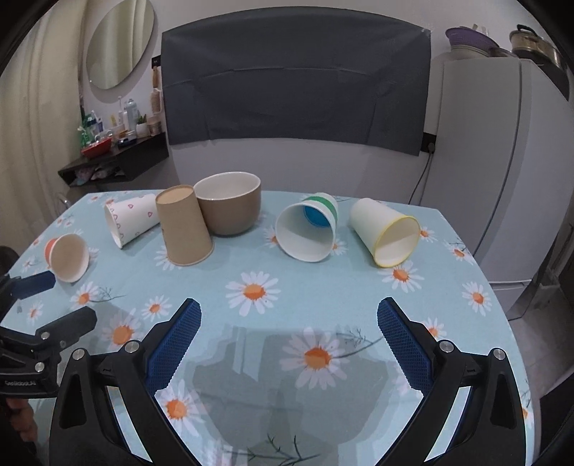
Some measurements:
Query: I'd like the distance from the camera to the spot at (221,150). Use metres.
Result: approximately 0.907 m
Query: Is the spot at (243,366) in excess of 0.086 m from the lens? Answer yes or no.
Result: yes
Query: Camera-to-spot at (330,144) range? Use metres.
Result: approximately 0.833 m
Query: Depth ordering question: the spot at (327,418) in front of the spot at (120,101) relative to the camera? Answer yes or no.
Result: yes
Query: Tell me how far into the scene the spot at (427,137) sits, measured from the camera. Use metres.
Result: approximately 0.734 m
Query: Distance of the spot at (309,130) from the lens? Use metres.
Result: approximately 0.803 m
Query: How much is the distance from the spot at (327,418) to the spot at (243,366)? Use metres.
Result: approximately 0.084 m
